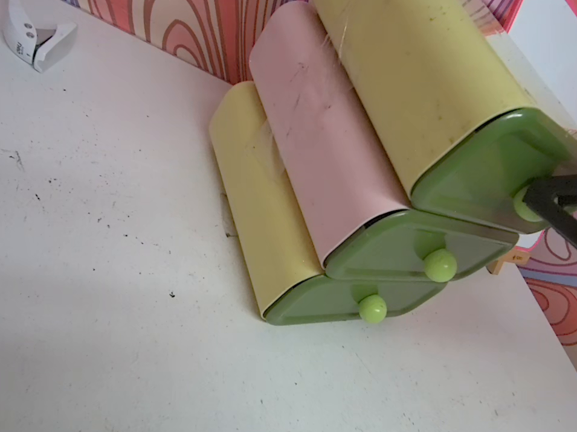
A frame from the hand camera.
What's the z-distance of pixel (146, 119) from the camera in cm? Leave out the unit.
38.0

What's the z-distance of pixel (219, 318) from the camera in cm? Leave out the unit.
29.8

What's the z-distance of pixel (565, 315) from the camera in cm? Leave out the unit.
75.2

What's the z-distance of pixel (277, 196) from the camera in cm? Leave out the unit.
31.2

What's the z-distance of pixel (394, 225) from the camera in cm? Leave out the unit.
24.1

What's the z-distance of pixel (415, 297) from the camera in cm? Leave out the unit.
39.4

